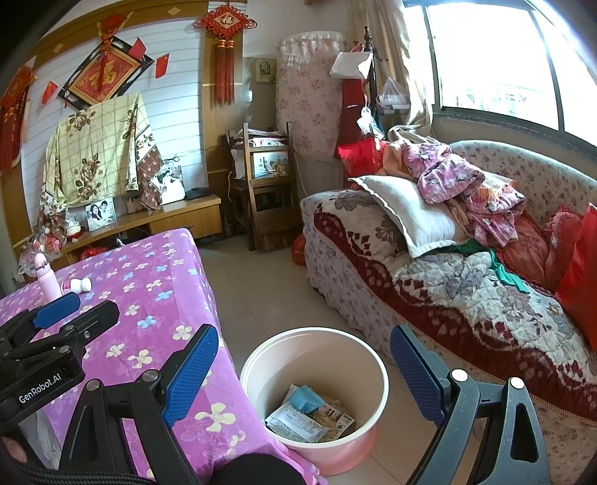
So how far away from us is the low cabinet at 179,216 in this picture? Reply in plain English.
Seen from the camera, the low cabinet at 179,216 lies at a depth of 143.1 centimeters.
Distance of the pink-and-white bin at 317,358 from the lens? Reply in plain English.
The distance between the camera and the pink-and-white bin at 317,358 comes out to 51.2 centimeters.
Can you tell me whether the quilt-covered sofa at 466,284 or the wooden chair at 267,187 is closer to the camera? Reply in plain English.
Comparing how far the quilt-covered sofa at 466,284 and the wooden chair at 267,187 are from the camera, the nearer is the quilt-covered sofa.
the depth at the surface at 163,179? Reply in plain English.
From the lens, the surface at 163,179 is about 149.7 centimeters away.
